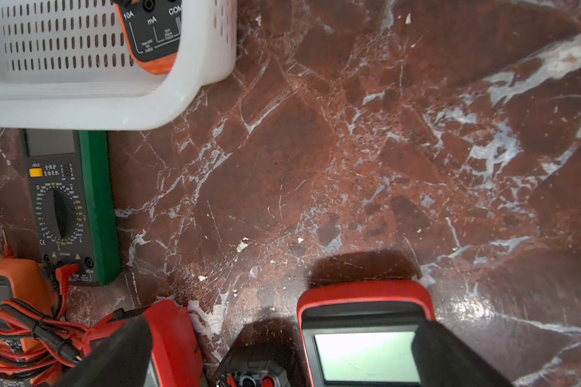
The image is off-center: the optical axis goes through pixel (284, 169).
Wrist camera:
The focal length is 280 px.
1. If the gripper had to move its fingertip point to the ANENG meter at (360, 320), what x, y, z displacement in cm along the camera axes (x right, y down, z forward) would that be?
(5.1, 3.8, 8.4)
